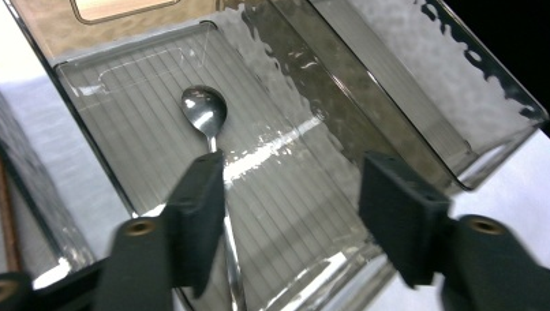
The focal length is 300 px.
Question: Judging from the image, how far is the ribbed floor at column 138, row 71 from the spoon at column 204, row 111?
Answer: approx 2.6 inches

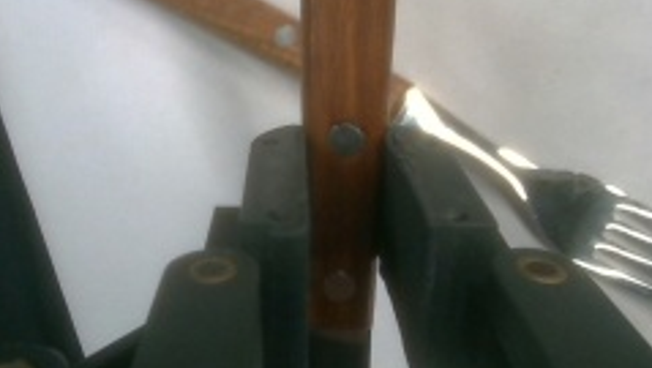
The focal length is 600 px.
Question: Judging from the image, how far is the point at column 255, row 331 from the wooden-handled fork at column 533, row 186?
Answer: approx 5.1 inches

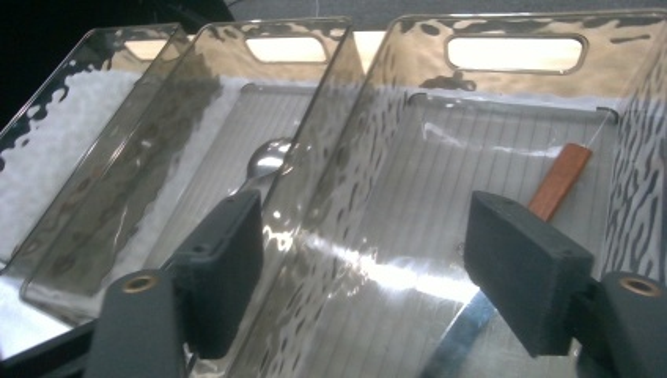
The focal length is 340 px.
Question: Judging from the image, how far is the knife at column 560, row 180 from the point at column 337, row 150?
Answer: approx 5.9 inches

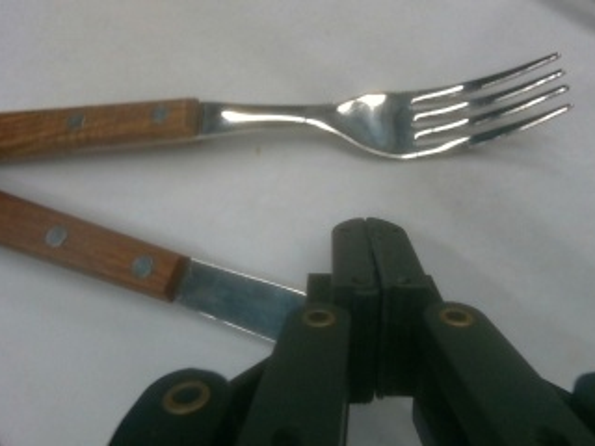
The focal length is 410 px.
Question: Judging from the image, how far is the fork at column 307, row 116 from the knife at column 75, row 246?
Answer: approx 3.0 inches

